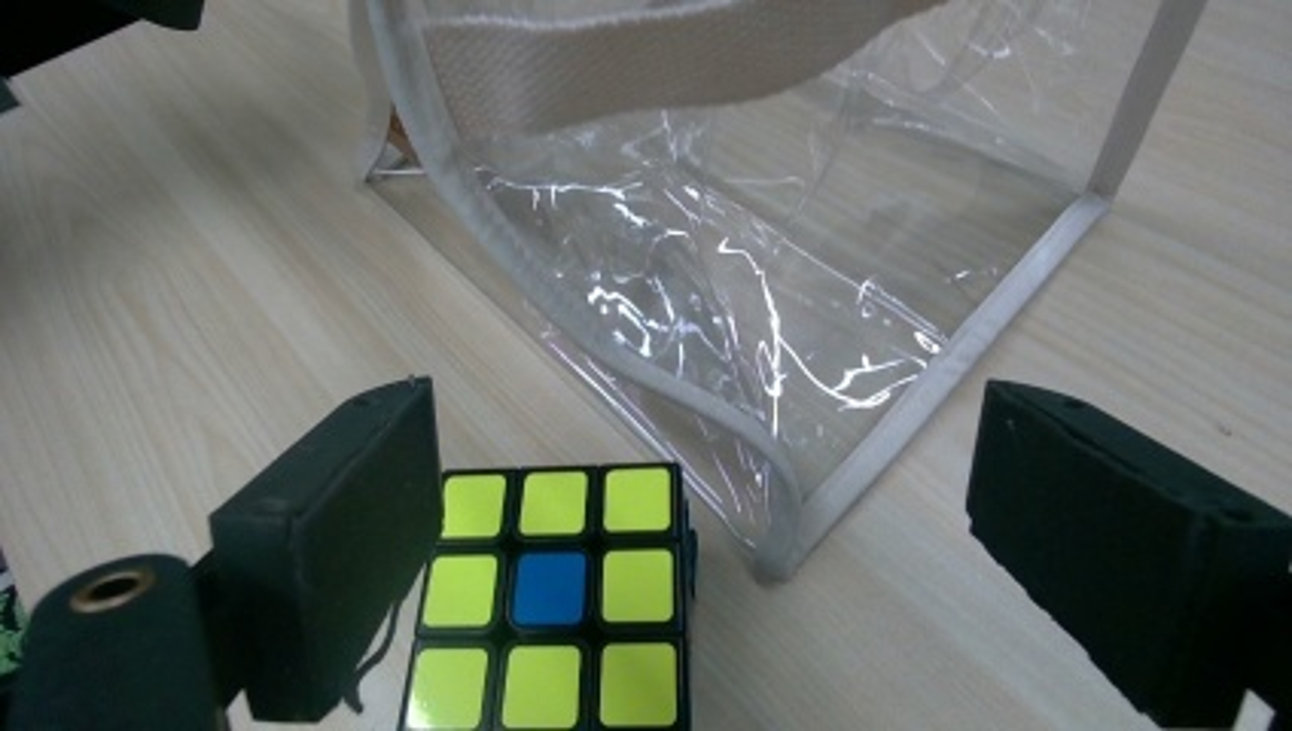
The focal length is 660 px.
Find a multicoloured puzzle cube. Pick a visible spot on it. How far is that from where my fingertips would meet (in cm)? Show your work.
Where the fingertips would meet: pixel (697, 403), depth ≈ 11.2 cm
Multicoloured puzzle cube: pixel (559, 589), depth ≈ 13.6 cm
Ahead = object depth - fingertip depth = 13.6 - 11.2 = 2.4 cm
Right of the fingertips ≈ -2.6 cm
Down from the fingertips ≈ 4.0 cm
Total distance = sqrt(ahead^2 + right^2 + down^2) = sqrt(2.4^2 + (-2.6)^2 + 4.0^2) = 5.3 cm
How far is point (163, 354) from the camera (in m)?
0.26
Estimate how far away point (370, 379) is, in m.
0.24
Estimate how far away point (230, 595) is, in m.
0.06
